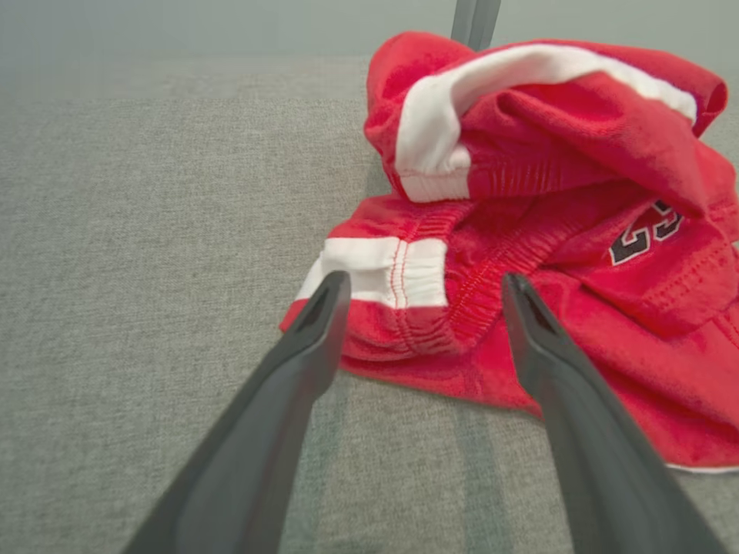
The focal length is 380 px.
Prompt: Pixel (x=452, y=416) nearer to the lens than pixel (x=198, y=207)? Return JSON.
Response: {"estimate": true}

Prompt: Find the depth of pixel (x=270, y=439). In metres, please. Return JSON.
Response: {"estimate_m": 0.068}

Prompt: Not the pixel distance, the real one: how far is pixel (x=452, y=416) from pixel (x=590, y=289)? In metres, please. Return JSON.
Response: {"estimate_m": 0.075}

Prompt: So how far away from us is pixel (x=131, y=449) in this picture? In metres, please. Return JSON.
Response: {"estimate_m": 0.129}

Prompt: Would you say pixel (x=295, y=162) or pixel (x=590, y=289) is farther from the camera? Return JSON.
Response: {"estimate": "pixel (x=295, y=162)"}

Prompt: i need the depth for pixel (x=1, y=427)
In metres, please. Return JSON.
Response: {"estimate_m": 0.133}

